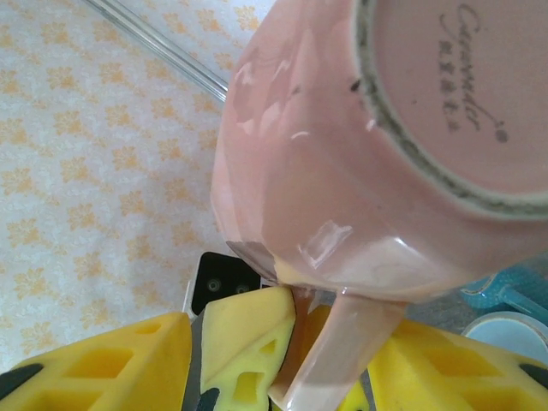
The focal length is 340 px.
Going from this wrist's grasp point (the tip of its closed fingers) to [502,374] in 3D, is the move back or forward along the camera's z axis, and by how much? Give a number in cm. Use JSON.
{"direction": "back", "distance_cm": 3.3}

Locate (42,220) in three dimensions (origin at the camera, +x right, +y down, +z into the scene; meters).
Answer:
(-0.436, 0.033, 0.615)

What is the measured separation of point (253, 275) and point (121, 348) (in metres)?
0.15

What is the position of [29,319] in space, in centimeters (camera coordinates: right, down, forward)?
(-43.7, 20.7, 58.5)

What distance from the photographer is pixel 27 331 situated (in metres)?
0.58

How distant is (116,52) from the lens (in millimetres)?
716

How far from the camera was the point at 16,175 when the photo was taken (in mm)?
610

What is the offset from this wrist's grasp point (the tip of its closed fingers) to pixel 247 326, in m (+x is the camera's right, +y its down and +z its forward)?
(-0.010, 0.005, 0.016)

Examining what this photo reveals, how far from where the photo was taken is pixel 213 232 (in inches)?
29.39

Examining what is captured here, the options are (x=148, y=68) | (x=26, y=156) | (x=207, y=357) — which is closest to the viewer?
(x=207, y=357)

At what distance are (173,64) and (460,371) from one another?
820 mm

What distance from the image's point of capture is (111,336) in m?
0.07

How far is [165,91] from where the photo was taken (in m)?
0.75

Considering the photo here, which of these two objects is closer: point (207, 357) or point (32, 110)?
point (207, 357)

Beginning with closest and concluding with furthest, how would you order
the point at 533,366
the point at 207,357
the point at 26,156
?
the point at 533,366 < the point at 207,357 < the point at 26,156

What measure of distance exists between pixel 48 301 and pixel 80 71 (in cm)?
45.6

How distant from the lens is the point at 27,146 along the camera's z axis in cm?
62.3

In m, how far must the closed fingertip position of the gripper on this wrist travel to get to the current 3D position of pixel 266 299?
0.02

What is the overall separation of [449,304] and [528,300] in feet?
0.56

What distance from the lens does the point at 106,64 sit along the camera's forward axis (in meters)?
0.70

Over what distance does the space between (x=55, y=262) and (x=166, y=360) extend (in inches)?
26.28

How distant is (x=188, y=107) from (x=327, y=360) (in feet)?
2.50

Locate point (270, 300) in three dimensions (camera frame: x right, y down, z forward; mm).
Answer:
(-2, 33, 113)

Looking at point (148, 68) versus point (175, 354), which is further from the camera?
point (148, 68)

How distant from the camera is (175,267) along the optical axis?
0.70 meters

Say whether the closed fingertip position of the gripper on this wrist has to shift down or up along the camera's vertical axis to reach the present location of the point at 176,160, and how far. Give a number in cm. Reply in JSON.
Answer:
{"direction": "up", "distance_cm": 12.8}
